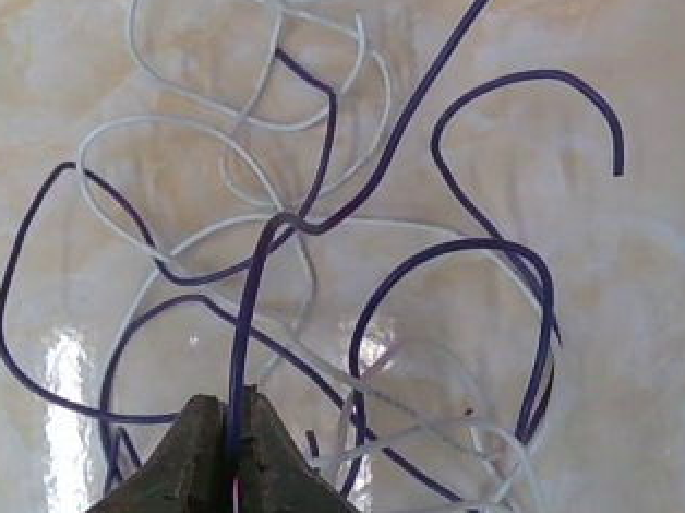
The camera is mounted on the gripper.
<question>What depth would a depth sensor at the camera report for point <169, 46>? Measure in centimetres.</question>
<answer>23.6 centimeters</answer>
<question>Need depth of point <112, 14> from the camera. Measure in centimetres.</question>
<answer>24.1 centimeters</answer>
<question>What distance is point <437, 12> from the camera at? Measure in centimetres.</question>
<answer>22.0 centimeters</answer>
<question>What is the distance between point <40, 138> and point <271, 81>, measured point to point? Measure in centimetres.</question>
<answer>7.1 centimeters</answer>
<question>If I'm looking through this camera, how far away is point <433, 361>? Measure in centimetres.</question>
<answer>21.2 centimeters</answer>
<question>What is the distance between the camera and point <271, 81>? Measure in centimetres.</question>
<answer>22.8 centimeters</answer>
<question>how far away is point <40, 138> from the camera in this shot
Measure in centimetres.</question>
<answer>24.2 centimeters</answer>
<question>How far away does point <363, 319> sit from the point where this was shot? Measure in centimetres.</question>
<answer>21.7 centimeters</answer>
